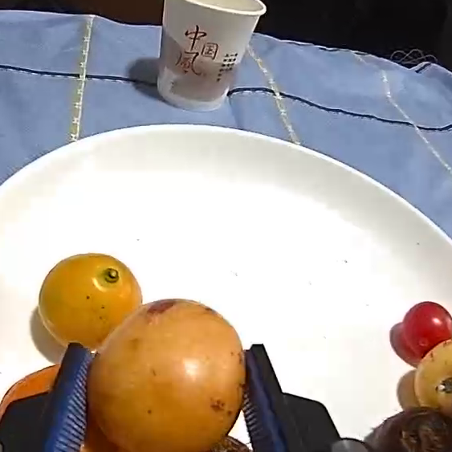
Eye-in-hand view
If the red tomato at pixel (428, 326) and the paper cup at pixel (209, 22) exchange spots in this image, where does the red tomato at pixel (428, 326) sit relative to the paper cup, left or right?

left

Which way do you tap the red tomato at pixel (428, 326), right or left in this view, to open the gap between it and the pale tan round fruit at pixel (164, 380)?

right

With depth measured from the camera, does `depth(the red tomato at pixel (428, 326)) < depth(the pale tan round fruit at pixel (164, 380))` hold?

no

Towing the pale tan round fruit at pixel (164, 380) and the red tomato at pixel (428, 326) away from the lens together, is the pale tan round fruit at pixel (164, 380) the trailing one?

yes

If the image is covered over from the top downward, is the paper cup hidden before the pale tan round fruit at pixel (164, 380)?

yes

